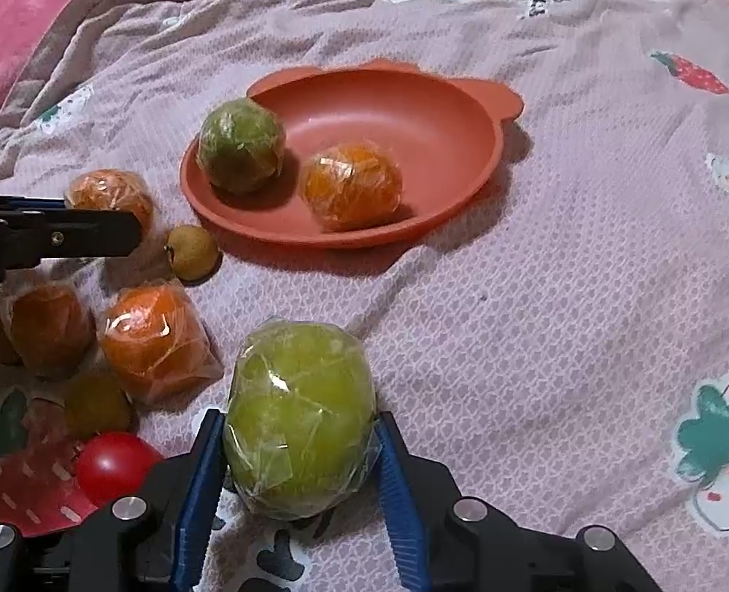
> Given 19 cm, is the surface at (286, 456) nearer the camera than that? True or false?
true
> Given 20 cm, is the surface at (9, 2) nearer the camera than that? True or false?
false
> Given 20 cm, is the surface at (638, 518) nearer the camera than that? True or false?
true
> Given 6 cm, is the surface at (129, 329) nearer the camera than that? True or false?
false
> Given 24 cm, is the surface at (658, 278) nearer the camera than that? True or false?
true
